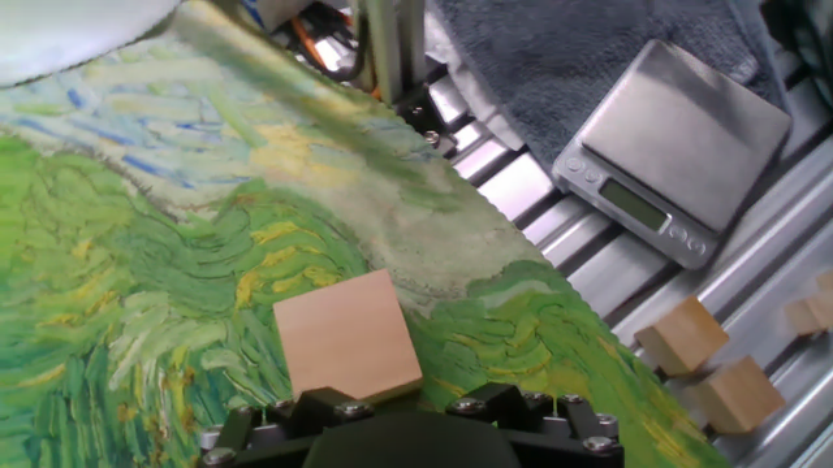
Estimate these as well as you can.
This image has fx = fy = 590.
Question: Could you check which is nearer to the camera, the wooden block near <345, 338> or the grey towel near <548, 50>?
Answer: the wooden block

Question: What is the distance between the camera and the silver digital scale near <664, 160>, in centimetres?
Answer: 36.3 centimetres

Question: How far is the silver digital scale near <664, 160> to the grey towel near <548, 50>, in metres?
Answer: 0.105 metres

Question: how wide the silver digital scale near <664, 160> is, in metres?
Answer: 0.103 metres

